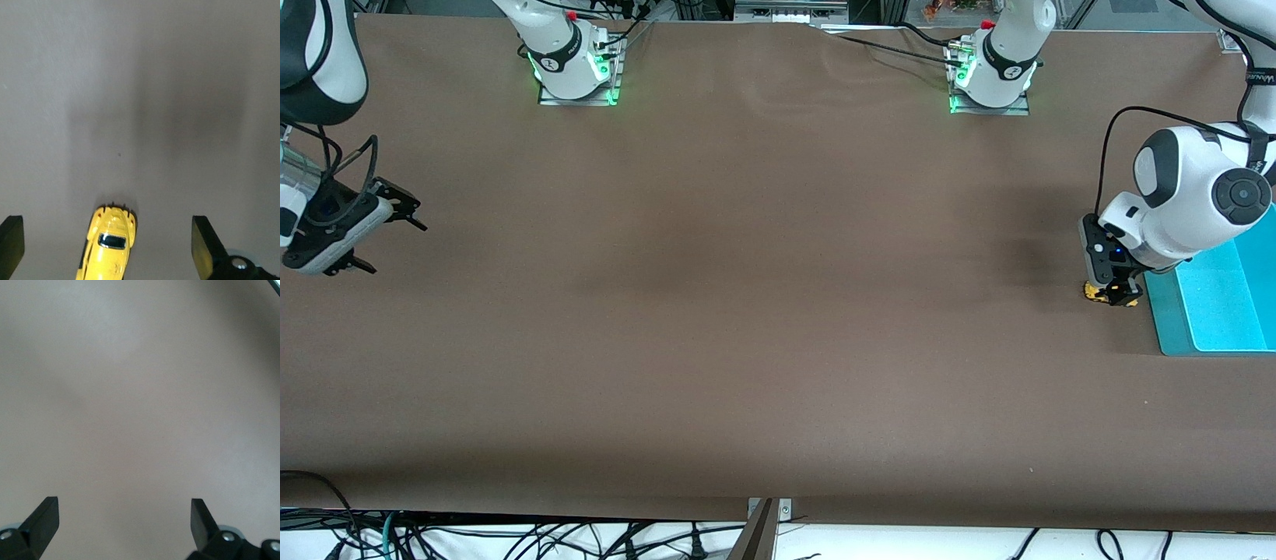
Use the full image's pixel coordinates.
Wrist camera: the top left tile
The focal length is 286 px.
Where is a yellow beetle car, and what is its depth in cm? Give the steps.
Position in the image: (106, 257)
Edge pixels: (85, 242), (130, 255)
Apparent size = √((130 − 85)² + (255 − 242)²) = 47 px
Actual size ≈ 4.5 cm
Depth = focal length × actual size / apparent size = 286 × 4.5 / 47 = 27.4 cm
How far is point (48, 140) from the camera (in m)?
0.272
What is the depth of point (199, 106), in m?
0.275
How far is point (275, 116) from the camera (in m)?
0.282
